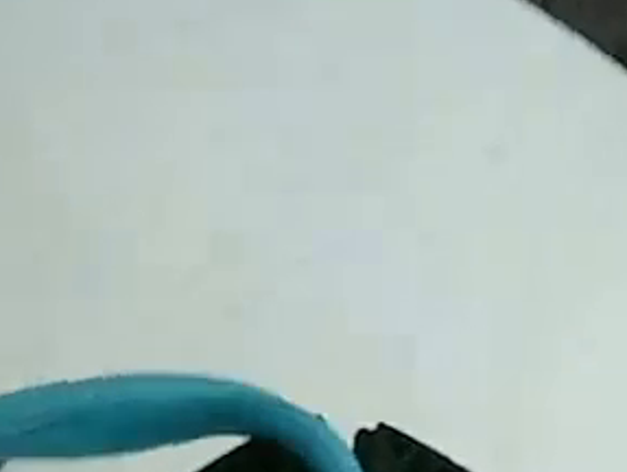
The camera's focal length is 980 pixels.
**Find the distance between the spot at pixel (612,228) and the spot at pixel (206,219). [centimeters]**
17.1

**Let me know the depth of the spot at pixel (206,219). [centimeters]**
35.6

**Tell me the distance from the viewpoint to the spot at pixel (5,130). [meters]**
0.346

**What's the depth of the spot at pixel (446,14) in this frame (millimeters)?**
415

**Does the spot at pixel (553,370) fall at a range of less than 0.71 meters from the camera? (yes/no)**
Yes

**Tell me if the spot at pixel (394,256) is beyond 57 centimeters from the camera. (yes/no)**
No

